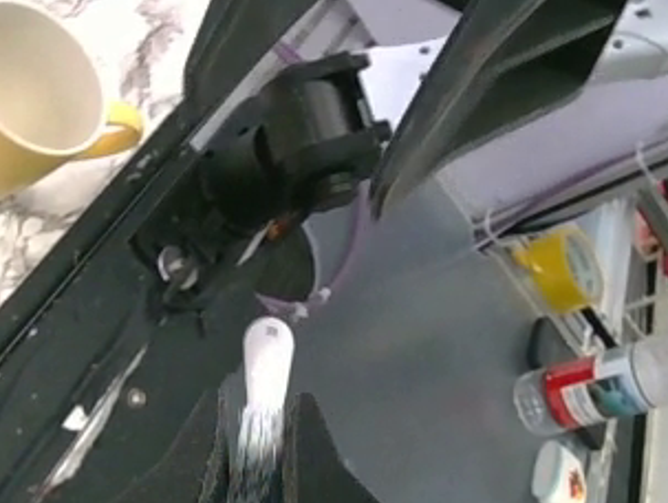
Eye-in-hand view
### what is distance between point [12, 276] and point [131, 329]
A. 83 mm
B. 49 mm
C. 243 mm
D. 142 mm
A.

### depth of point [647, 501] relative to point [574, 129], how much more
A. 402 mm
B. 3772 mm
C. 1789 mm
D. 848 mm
C.

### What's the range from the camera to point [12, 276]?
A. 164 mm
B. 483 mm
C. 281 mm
B.

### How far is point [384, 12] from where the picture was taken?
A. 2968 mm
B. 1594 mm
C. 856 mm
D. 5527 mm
C.

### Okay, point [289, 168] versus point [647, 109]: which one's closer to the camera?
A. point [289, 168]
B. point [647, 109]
A.

